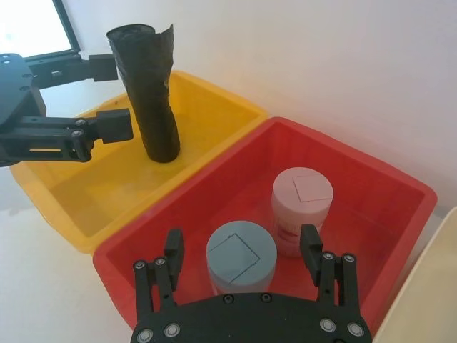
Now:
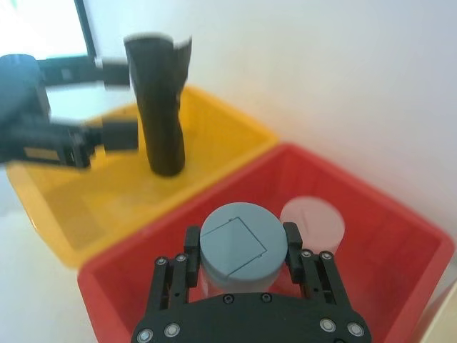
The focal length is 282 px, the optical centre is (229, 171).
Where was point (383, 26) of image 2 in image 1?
[347, 26]
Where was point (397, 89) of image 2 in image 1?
[366, 81]
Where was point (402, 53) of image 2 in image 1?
[366, 49]
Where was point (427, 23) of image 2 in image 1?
[383, 22]
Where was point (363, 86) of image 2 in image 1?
[337, 80]
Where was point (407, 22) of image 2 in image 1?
[367, 22]
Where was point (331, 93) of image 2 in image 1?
[310, 88]
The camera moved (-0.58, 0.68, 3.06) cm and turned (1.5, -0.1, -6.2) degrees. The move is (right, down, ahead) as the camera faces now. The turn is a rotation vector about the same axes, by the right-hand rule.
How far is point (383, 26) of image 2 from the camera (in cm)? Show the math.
In image 1: (347, 26)
Lens distortion: small
Without the rotation = (347, 26) rotated by (-1.5, 0.1, 6.2) degrees = (361, 48)
Shift in x = 361 − 383 = -22 px
Pixels from centre = 361 − 229 = 132 px
Depth = (focal length × move right − pixels from centre × move ahead) / shift = (282 × (-0.58) − 132 × 3.06) / (-22) = (-163.56 − 403.92) / (-22) = -567.48 / (-22) = 25.8 cm
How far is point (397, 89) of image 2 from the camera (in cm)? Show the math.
In image 1: (366, 81)
Lens distortion: small
Without the rotation = (366, 81) rotated by (-1.5, 0.1, 6.2) degrees = (374, 104)
Shift in x = 374 − 397 = -23 px
Pixels from centre = 374 − 229 = 145 px
Depth = (focal length × move right − pixels from centre × move ahead) / shift = (282 × (-0.58) − 145 × 3.06) / (-23) = (-163.56 − 443.7) / (-23) = -607.26 / (-23) = 26.4 cm
